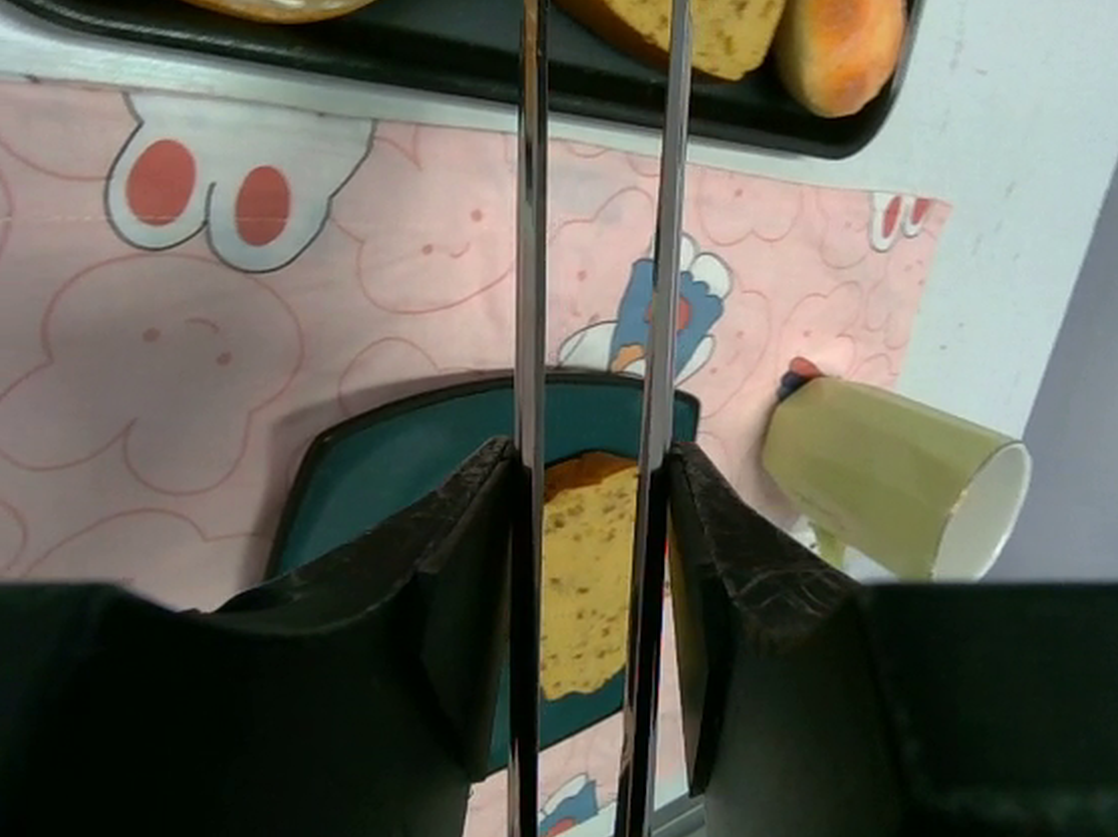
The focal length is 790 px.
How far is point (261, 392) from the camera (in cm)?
23.7
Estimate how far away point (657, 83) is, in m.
0.287
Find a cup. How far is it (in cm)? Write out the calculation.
Pixel: (898, 480)
Edges: (762, 442), (1012, 526)
Size in the image = √((1012 - 762)² + (526 - 442)²) = 264 px
Actual size ≈ 12.6 cm
Distance = focal length × actual size / size in the image = 790 × 12.6 / 264 = 37.7 cm
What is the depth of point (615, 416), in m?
0.311
